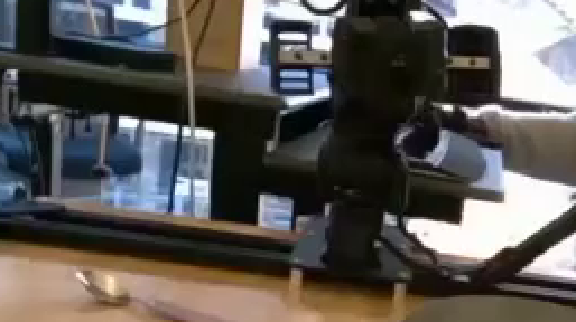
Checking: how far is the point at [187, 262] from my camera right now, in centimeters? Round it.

73 centimeters.

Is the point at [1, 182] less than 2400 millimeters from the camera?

Nope.

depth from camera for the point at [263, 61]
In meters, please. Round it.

1.30 meters.

